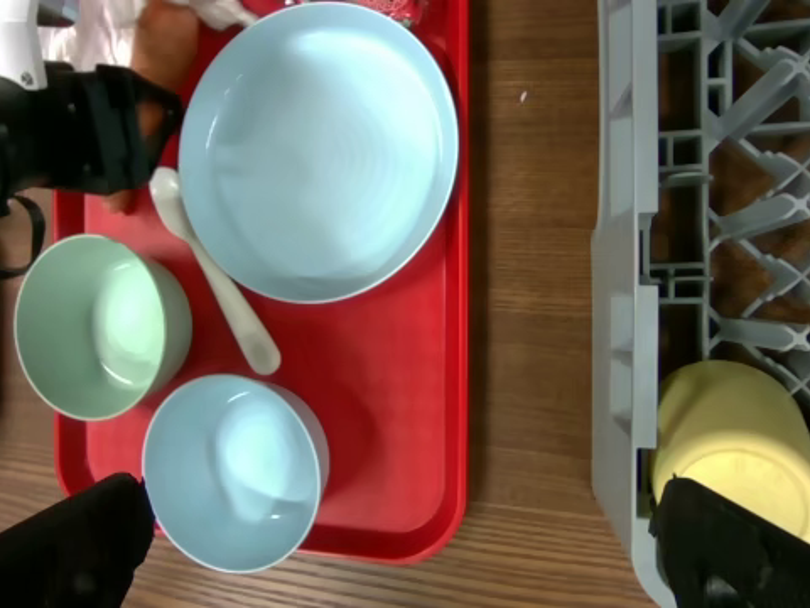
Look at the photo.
(1) How far do I need to slide sideways to line up with the yellow cup near (736,445) (m)? A rough figure will do.
Solution: right 0.13
(2) Please estimate how far the yellow cup near (736,445) lies ahead of the gripper tips along its pointing axis. (Unit: m) A rough figure will do. Leave out the unit.
Solution: 0.09
